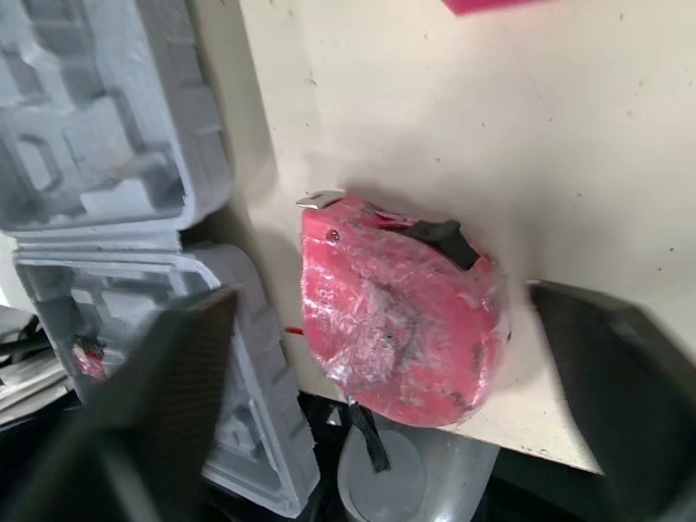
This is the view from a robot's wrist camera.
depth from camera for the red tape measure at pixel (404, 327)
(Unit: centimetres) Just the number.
10.2

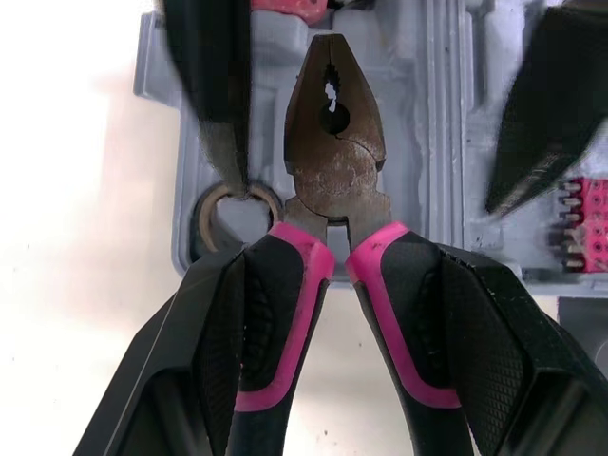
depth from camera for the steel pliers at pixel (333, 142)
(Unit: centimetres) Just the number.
10.8

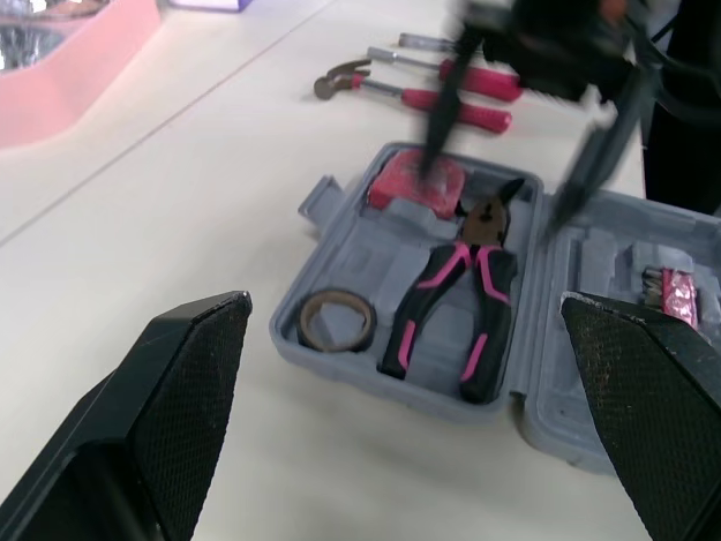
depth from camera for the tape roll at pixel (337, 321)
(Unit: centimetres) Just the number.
24.7

